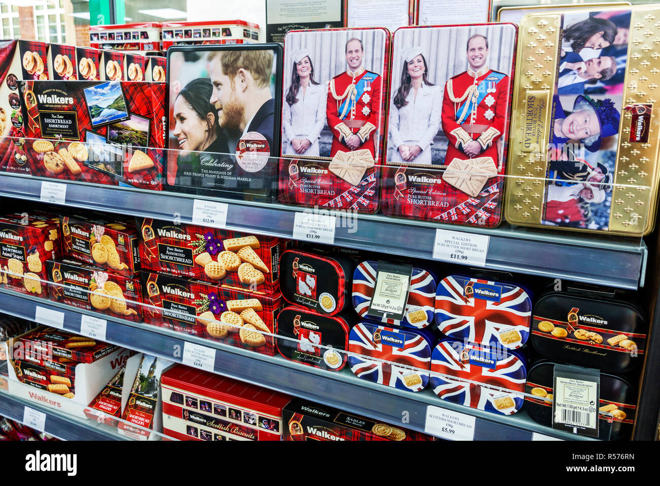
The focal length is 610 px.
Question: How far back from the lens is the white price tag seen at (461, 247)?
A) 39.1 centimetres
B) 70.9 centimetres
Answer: B)

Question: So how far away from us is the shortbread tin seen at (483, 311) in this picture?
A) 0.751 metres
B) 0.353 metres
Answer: A)

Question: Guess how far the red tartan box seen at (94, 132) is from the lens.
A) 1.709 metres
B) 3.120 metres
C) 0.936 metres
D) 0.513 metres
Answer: C)

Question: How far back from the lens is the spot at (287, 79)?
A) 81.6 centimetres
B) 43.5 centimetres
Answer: A)

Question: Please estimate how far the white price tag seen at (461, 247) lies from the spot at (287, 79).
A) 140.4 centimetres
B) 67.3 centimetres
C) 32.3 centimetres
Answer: C)

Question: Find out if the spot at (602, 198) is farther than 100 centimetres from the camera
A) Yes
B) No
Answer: B)

